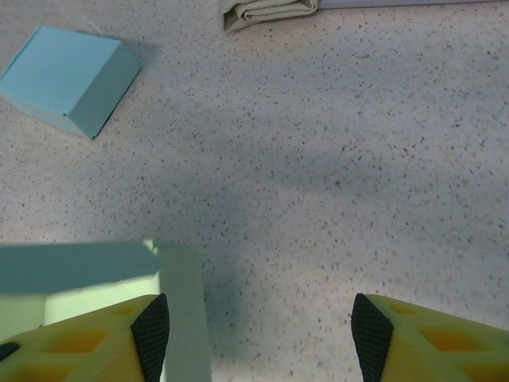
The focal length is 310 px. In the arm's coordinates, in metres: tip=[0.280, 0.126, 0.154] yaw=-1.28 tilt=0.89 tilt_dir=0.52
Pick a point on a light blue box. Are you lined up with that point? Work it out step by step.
Light blue box: pixel (67, 79)
Where the gripper would land, going straight down: (314, 318)
Gap right in the picture ≈ -0.242 m
Gap up in the picture ≈ 0.244 m
Picture right, in the arm's axes = (cos(yaw), sin(yaw)) = (cos(-1.28), sin(-1.28)) = (0.287, -0.958)
Picture up, in the arm's axes = (-sin(yaw), cos(yaw)) = (0.958, 0.287)
Move = gap right * picture right + gap up * picture up = -0.242 * (0.287, -0.958) + 0.244 * (0.958, 0.287) = (0.164, 0.302) m
New position = tip + move = (0.280, 0.126) + (0.164, 0.302) = (0.444, 0.428) m
Distance to move = sqrt(0.164^2 + 0.302^2) = 0.344 m
Lined up (within 0.02 m)? 0.344 >= 0.02, so no
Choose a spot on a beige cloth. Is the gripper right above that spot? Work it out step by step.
Beige cloth: pixel (239, 13)
Where the gripper would land, going straight down: (314, 318)
Gap right in the picture ≈ -0.048 m
Gap up in the picture ≈ 0.285 m
Picture right, in the arm's axes = (cos(yaw), sin(yaw)) = (cos(-1.28), sin(-1.28)) = (0.287, -0.958)
Picture up, in the arm's axes = (-sin(yaw), cos(yaw)) = (0.958, 0.287)
Move = gap right * picture right + gap up * picture up = -0.048 * (0.287, -0.958) + 0.285 * (0.958, 0.287) = (0.259, 0.128) m
New position = tip + move = (0.280, 0.126) + (0.259, 0.128) = (0.539, 0.254) m
Distance to move = sqrt(0.259^2 + 0.128^2) = 0.289 m
Lined up (within 0.02 m)? 0.289 >= 0.02, so no
